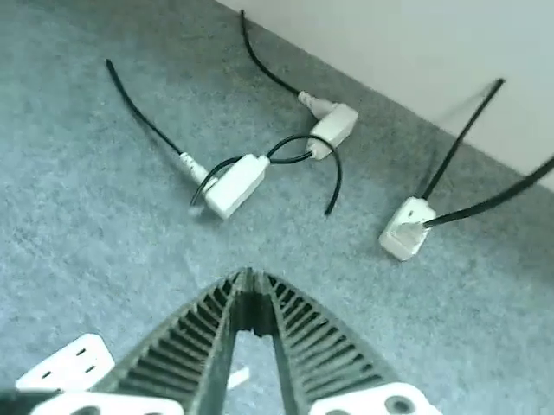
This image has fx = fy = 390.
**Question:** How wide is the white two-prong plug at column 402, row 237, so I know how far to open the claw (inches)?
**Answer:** 1.2 inches.

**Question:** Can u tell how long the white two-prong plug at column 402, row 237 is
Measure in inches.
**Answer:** 2.2 inches.

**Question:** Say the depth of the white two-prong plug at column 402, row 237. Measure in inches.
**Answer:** 12.6 inches.

